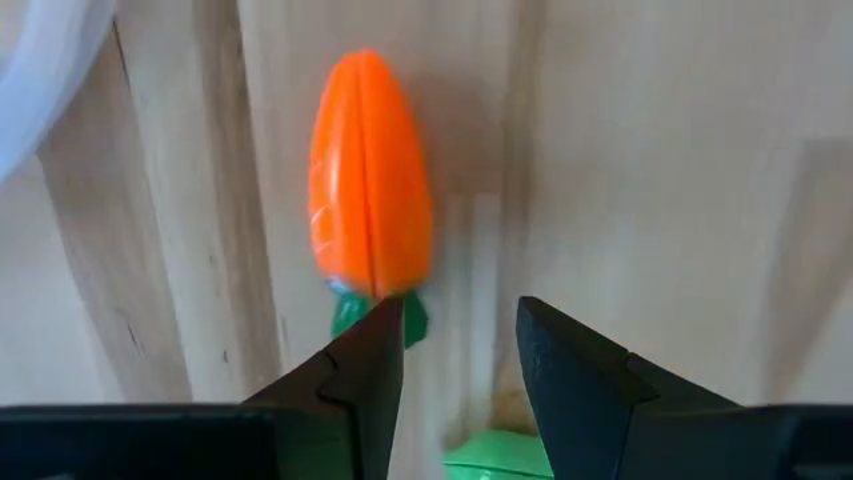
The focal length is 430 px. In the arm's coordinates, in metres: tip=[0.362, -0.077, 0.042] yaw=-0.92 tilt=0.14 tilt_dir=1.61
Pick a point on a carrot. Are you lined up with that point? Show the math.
Carrot: at (369, 174)
Where the gripper would land: (474, 259)
Error right in the picture ≈ -0.027 m
Error up in the picture ≈ 0.036 m
Picture right, in the arm's axes = (cos(yaw), sin(yaw)) = (cos(-0.92), sin(-0.92)) = (0.606, -0.796)
Picture up, in the arm's axes = (-sin(yaw), cos(yaw)) = (0.796, 0.606)
Move = error right · picture right + error up · picture up = -0.027 · (0.606, -0.796) + 0.036 · (0.796, 0.606) = (0.012, 0.043) m
Target = tip + move = (0.362, -0.077) + (0.012, 0.043) = (0.374, -0.034) m
Distance to move = √(0.012² + 0.043²) = 0.045 m
Lined up (within 0.02 m)? 0.045 ≥ 0.02, so no
